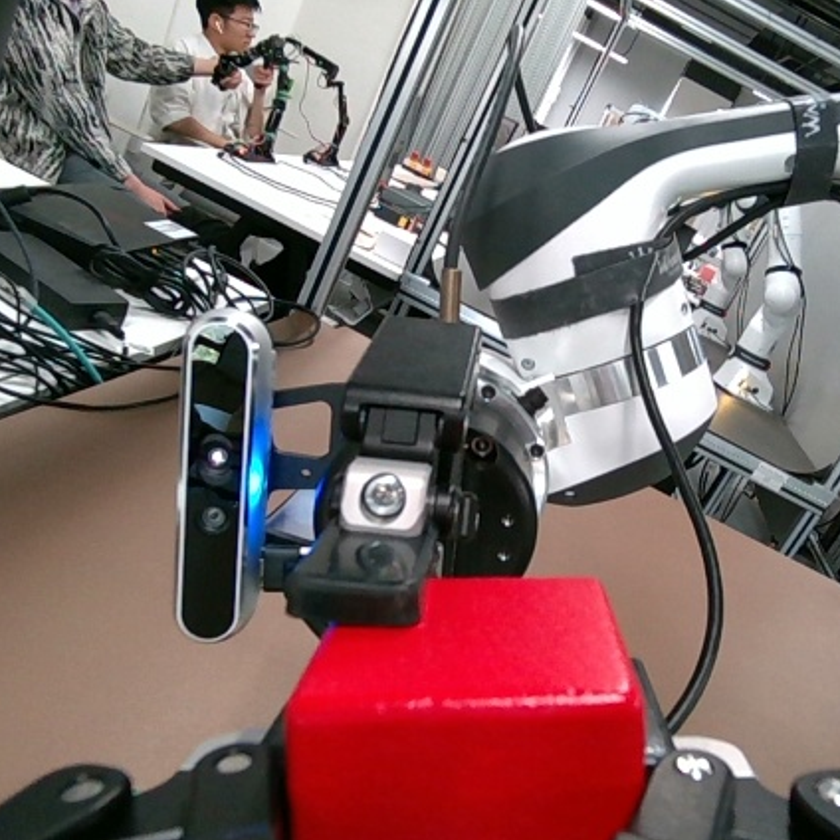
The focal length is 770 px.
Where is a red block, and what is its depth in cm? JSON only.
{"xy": [470, 741], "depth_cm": 10.6}
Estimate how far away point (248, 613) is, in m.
0.23
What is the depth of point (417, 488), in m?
0.15
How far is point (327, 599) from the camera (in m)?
0.13
